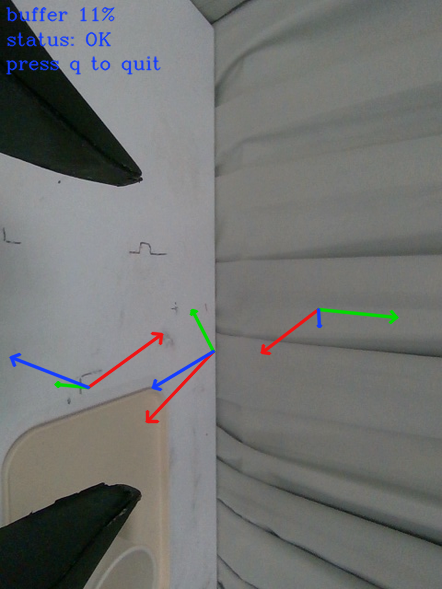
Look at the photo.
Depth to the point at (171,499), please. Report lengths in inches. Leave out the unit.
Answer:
20.7
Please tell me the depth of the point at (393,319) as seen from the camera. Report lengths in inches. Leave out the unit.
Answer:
17.1
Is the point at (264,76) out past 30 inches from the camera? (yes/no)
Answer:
no
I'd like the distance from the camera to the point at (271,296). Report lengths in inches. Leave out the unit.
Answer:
21.0
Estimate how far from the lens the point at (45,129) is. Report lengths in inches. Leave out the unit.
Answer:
2.9
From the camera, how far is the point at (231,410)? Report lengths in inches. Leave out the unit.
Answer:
23.8
